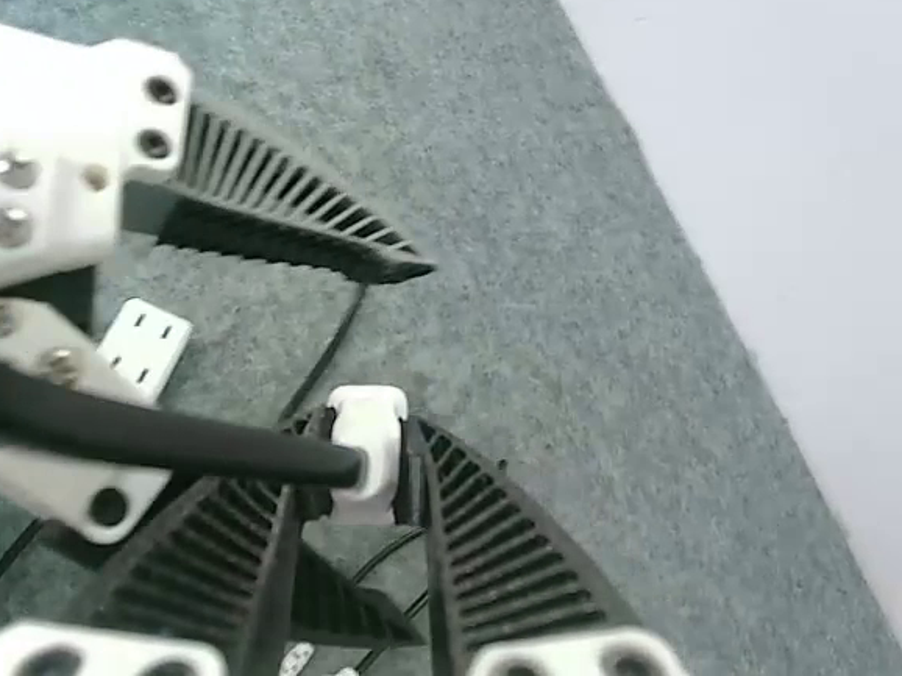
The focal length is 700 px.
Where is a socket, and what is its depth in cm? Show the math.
Location: (142, 345)
Edge pixels: (108, 327), (175, 364)
Span in the image = √((175 − 108)² + (364 − 327)²) = 77 px
Actual span ≈ 3.1 cm
Distance = focal length × actual span / span in the image = 700 × 3.1 / 77 = 28.2 cm
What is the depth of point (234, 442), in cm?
8.9
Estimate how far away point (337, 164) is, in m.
0.401
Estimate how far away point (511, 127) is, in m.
0.475
